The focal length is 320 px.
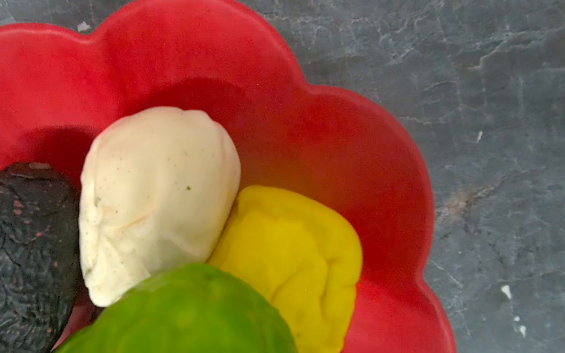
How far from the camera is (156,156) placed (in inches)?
4.29

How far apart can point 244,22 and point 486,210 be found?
17.4 centimetres

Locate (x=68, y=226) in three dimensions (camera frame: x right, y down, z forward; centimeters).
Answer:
(-8.6, 1.9, 11.1)

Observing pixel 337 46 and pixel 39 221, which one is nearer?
pixel 39 221

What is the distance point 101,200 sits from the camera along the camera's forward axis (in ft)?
0.34

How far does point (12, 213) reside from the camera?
0.10 m

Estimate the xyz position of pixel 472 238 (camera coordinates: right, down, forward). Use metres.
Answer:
(0.105, 0.035, 0.217)

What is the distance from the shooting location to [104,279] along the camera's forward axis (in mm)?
110

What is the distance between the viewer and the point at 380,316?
0.522 ft

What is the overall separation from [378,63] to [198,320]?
0.570 feet

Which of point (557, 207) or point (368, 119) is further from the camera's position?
point (557, 207)

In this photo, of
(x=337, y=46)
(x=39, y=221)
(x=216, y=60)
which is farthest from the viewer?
(x=337, y=46)

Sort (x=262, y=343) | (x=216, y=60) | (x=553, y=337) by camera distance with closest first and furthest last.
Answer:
1. (x=262, y=343)
2. (x=216, y=60)
3. (x=553, y=337)

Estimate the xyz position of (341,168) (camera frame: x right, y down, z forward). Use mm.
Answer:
(24, -3, 156)

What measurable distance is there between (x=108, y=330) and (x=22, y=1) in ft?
0.57

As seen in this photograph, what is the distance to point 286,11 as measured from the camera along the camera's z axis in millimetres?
187

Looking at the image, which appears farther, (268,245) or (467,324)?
(467,324)

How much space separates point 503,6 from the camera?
0.22m

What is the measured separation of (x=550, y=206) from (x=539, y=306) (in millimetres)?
55

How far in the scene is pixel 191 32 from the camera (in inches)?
5.10

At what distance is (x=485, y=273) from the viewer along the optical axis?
0.22 metres

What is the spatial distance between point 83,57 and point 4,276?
0.09m
